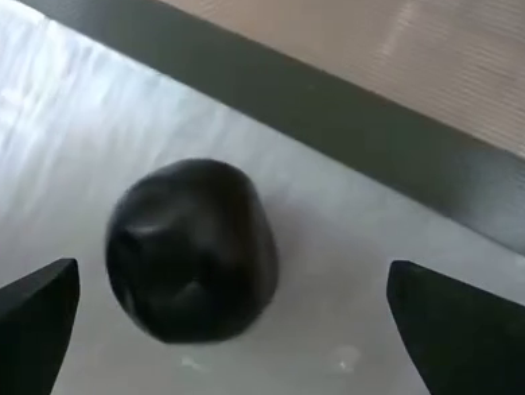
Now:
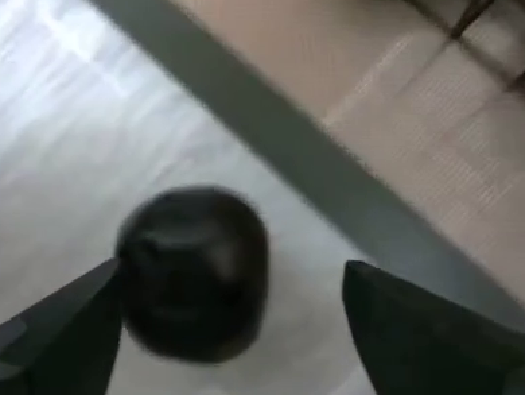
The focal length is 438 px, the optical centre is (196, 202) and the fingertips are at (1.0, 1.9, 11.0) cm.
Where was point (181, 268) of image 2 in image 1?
[163, 254]
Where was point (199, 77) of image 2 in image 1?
[165, 55]
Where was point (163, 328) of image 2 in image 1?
[164, 317]
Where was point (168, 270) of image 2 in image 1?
[149, 259]
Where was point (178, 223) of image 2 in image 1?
[153, 207]
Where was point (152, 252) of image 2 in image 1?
[129, 244]
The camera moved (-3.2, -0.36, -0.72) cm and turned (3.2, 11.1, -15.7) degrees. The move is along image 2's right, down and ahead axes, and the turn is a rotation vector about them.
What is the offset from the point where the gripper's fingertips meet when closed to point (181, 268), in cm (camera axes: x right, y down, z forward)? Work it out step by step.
In image 1: (163, 254)
Lens distortion: small
Corrected for the turn = (163, 254) rotated by (-3.2, -11.1, 15.7) degrees = (59, 258)
Parallax in x = 59 - 181 = -122 px
Pixels from centre = 59 - 196 = -137 px
Depth = (focal length · move right - pixels from centre · move ahead) / parallax = (438 · (-3.2) - (-137) · (-0.72)) / (-122) = (-1401.6 - 98.64) / (-122) = -1500.24 / (-122) = 12.3 cm
Right of the camera = (x - centre x) · depth / focal length = (181 - 196) · 12.3 / 438 = -0.4 cm
Down from the camera = (y - centre y) · depth / focal length = (268 - 202) · 12.3 / 438 = 1.9 cm
Offset = (right, down, depth) - fingertips = (-0.4, 1.9, 12.3) - (1.0, 1.9, 11.0) = (-1.4, 0.0, 1.3) cm
Between the fingers? maybe
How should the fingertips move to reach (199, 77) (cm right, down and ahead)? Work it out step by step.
In image 1: (165, 55)
Lens distortion: small
Corrected for the turn = (165, 55) rotated by (-3.2, -11.1, 15.7) degrees = (118, 64)
Parallax in x = 118 - 199 = -81 px
Pixels from centre = 118 - 196 = -78 px
Depth = (focal length · move right - pixels from centre · move ahead) / parallax = (438 · (-3.2) - (-78) · (-0.72)) / (-81) = (-1401.6 - 56.16) / (-81) = -1457.76 / (-81) = 18.0 cm
Right of the camera = (x - centre x) · depth / focal length = (199 - 196) · 18.0 / 438 = 0.1 cm
Down from the camera = (y - centre y) · depth / focal length = (77 - 202) · 18.0 / 438 = -5.1 cm
Offset = (right, down, depth) - fingertips = (0.1, -5.1, 18.0) - (1.0, 1.9, 11.0) = (-0.9, -7.0, 7.0) cm
Between the fingers? no
